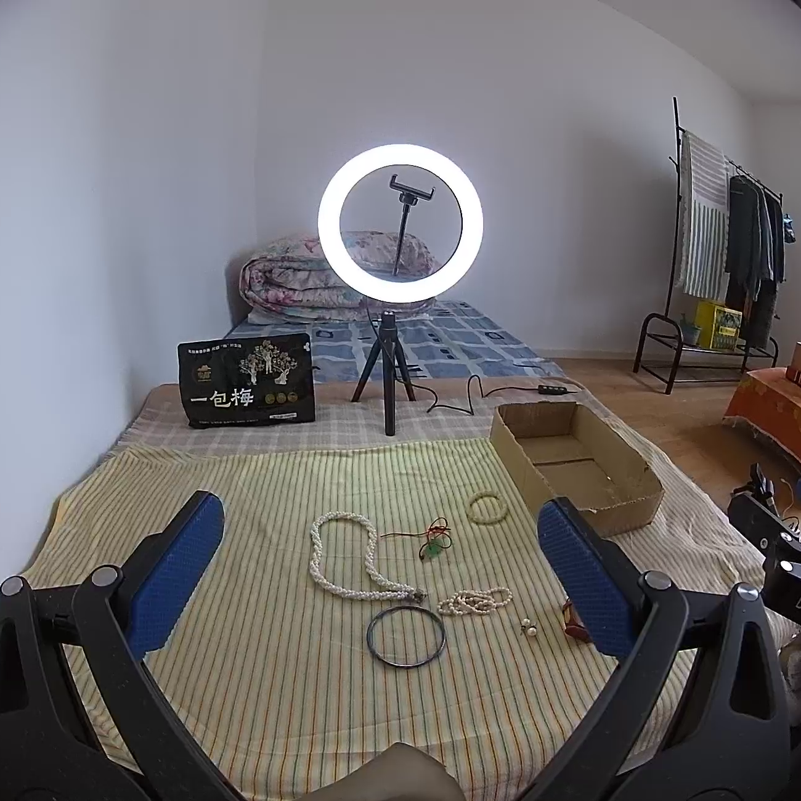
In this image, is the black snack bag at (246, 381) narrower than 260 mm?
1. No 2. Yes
2.
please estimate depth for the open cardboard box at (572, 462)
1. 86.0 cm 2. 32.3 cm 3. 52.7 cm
3.
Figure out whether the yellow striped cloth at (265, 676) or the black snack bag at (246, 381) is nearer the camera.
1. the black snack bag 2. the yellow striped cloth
2.
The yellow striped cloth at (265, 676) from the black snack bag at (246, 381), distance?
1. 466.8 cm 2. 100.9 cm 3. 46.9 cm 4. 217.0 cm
3.
